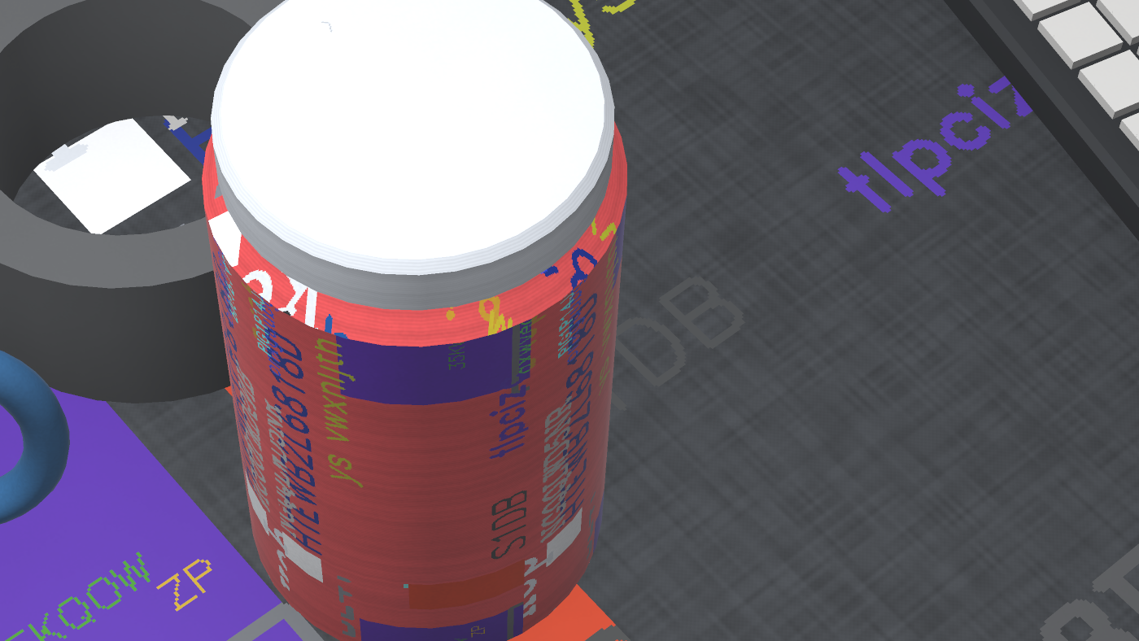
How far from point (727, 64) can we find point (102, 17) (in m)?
0.168

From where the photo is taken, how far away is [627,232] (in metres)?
0.644

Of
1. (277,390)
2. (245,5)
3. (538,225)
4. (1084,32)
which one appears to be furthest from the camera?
(1084,32)

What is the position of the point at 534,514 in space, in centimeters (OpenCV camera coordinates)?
(-0.7, 4.1, 53.0)

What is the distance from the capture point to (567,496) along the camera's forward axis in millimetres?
537

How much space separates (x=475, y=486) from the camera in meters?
0.508

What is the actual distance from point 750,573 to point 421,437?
12.7 centimetres

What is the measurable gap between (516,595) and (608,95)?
0.432ft

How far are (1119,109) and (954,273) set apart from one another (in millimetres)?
63

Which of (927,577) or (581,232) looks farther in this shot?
(927,577)

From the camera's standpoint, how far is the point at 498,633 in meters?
0.564

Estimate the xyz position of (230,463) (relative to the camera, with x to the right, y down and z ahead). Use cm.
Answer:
(-8.1, 3.4, 60.1)

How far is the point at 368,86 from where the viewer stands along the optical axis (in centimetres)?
47.3

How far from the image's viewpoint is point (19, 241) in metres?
0.578

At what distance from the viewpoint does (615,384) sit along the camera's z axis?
61.7 cm

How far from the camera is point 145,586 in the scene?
58.1 cm

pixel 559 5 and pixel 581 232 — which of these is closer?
pixel 581 232
